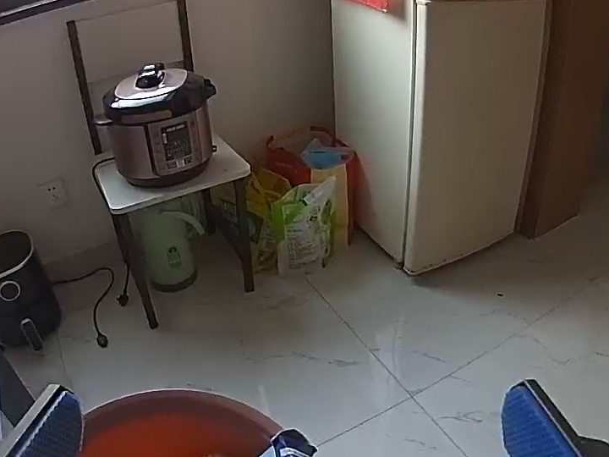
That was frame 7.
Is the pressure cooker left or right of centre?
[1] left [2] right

[1]

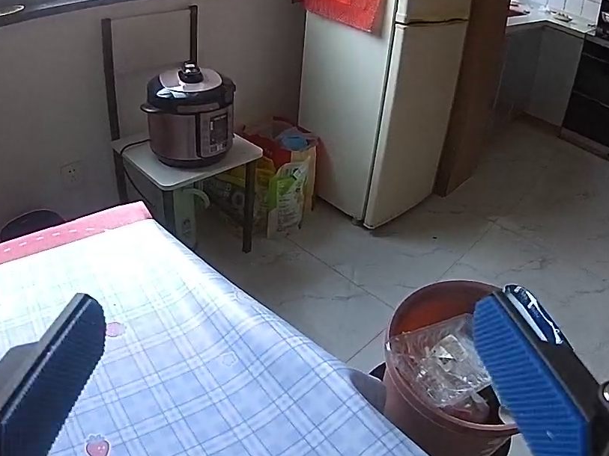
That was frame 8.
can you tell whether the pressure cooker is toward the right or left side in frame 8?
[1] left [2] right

[1]

